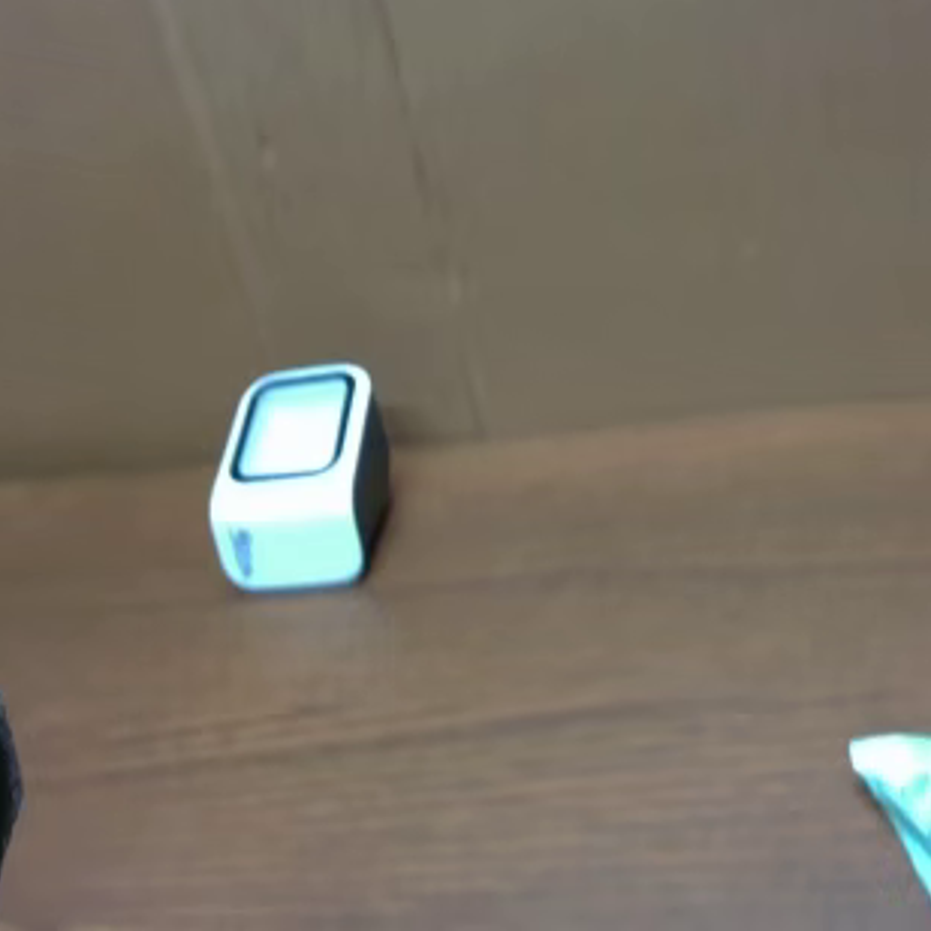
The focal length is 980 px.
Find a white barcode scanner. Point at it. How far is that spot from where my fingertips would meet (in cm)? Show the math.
Where the fingertips would meet: at (480, 743), depth ≈ 9.5 cm
White barcode scanner: at (299, 495), depth ≈ 56.3 cm
Ahead = object depth - fingertip depth = 56.3 - 9.5 = 46.8 cm
Right of the fingertips ≈ -10.5 cm
Down from the fingertips ≈ 2.9 cm
Distance = sqrt(ahead^2 + right^2 + down^2) = sqrt(46.8^2 + (-10.5)^2 + 2.9^2) = 48.1 cm
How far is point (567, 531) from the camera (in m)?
0.580
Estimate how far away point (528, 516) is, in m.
0.605
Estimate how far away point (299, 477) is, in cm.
57.3
